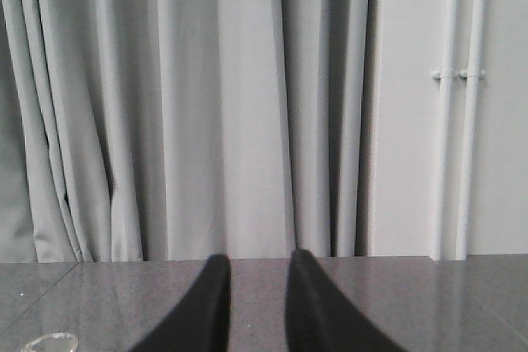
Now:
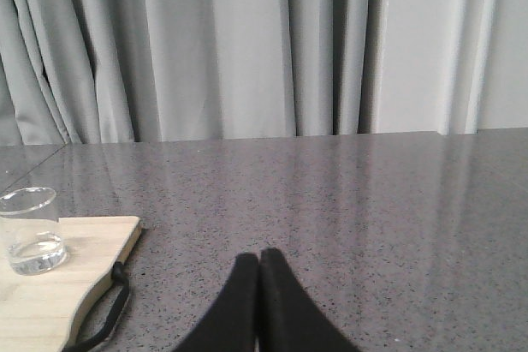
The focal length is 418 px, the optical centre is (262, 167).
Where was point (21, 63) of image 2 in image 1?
[47, 189]
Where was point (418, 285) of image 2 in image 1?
out of view
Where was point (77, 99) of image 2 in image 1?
[93, 220]
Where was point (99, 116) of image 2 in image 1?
[112, 235]
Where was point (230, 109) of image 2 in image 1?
[235, 230]
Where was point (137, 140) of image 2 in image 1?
[145, 257]
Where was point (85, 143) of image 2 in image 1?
[96, 261]
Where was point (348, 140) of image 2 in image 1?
[346, 264]
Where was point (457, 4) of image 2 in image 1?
[438, 145]
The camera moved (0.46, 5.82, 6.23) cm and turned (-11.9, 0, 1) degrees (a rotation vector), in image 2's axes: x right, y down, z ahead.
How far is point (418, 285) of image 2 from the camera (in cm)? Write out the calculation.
In image 1: out of view, so can't triangulate
Depth by eye ≈ 35.2 cm
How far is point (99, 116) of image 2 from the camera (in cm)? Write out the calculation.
In image 1: (112, 235)
Lens distortion: small
With the camera's turn undone = (112, 235) rotated by (11.9, 0, -1) degrees = (114, 150)
Parallax in y = 150 − 116 = 34 px
Pixels from centre = 150 − 167 = -17 px
Depth = (focal length × move down − pixels from centre × move ahead) ÷ parallax = (418 × 5.82 − (-17) × 6.23) ÷ 34 = (2432.76 − (-105.91)) ÷ 34 = 2538.67 ÷ 34 = 74.7 cm
